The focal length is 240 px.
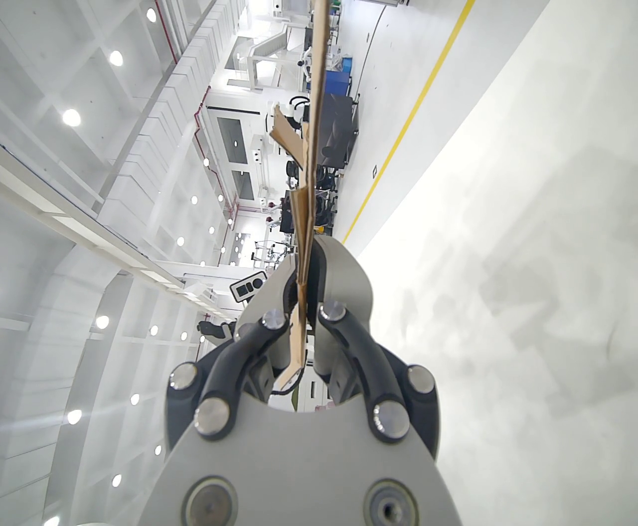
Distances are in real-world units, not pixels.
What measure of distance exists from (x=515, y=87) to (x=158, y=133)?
5.471 m

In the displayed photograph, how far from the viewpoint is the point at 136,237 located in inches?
164.35

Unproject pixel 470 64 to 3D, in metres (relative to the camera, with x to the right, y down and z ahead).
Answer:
(0.804, -0.944, 1.099)

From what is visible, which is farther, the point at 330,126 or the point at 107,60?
the point at 107,60

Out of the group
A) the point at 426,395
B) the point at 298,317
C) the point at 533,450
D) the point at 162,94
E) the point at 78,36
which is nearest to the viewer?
the point at 426,395

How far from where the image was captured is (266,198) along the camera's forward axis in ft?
23.477

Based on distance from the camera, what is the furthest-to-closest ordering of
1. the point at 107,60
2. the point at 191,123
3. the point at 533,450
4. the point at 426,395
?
the point at 191,123, the point at 107,60, the point at 533,450, the point at 426,395

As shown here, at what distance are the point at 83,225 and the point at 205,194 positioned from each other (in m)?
3.996

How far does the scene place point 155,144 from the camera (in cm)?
427.0

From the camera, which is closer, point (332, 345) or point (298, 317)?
point (332, 345)

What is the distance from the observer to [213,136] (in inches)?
266.90

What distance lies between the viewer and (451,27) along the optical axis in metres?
1.260

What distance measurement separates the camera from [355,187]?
10.023 feet

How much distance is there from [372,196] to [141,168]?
4.039 metres

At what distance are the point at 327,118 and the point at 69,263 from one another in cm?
444.5

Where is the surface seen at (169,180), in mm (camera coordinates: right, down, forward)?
(-2853, -1478, 4752)

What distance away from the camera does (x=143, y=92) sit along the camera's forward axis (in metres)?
4.463

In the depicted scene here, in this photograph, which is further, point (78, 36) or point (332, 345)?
point (78, 36)

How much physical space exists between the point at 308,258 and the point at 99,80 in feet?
18.924

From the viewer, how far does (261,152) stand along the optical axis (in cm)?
674.2

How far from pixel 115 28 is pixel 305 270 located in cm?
609.6

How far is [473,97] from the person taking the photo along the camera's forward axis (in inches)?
41.88

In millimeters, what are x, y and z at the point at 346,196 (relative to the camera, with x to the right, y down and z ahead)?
(520, -821, 3446)
